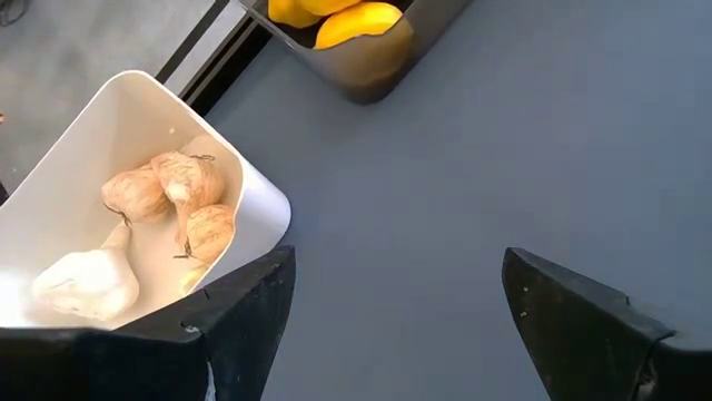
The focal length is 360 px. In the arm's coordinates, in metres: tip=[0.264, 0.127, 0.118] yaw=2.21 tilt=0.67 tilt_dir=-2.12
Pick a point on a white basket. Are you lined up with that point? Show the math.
White basket: pixel (132, 100)
Going straight down, the gripper lands at: (434, 286)
Gap right in the image ≈ -0.195 m
Gap up in the image ≈ 0.129 m
Image right, in the arm's axes = (cos(yaw), sin(yaw)) = (cos(2.21), sin(2.21)) = (-0.597, 0.803)
Image up, in the arm's axes = (-sin(yaw), cos(yaw)) = (-0.803, -0.597)
Move = gap right × image right + gap up × image up = -0.195 × (-0.597, 0.803) + 0.129 × (-0.803, -0.597) = (0.013, -0.234) m
Target = tip + move = (0.264, 0.127) + (0.013, -0.234) = (0.277, -0.107) m
Length of the move = √(0.013² + (-0.234)²) = 0.234 m
Lined up (within 0.02 m)? 0.234 ≥ 0.02, so no
